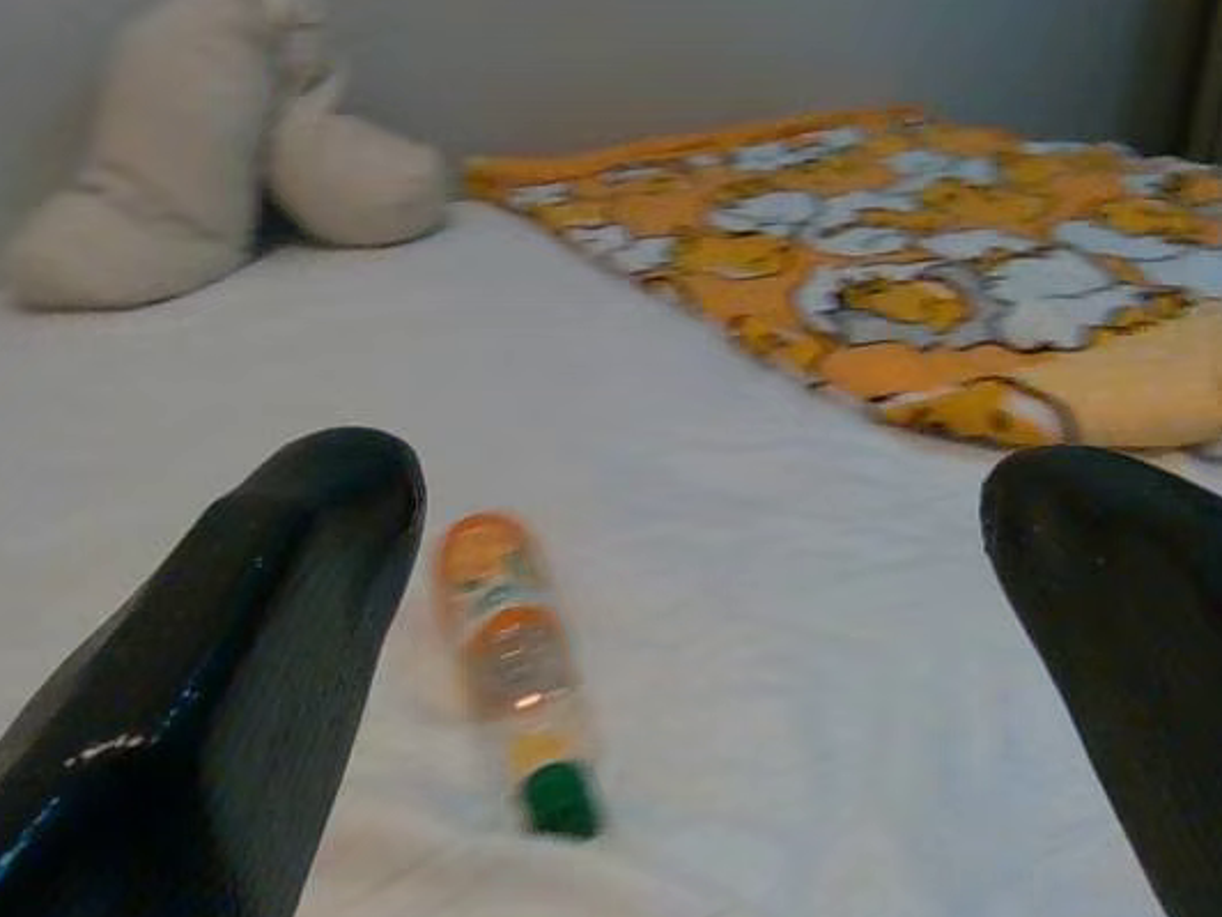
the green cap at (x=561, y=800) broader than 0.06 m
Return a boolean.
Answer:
False
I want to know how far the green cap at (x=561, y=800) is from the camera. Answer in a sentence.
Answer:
From the viewpoint of this photo, the green cap at (x=561, y=800) is 36.7 cm away.
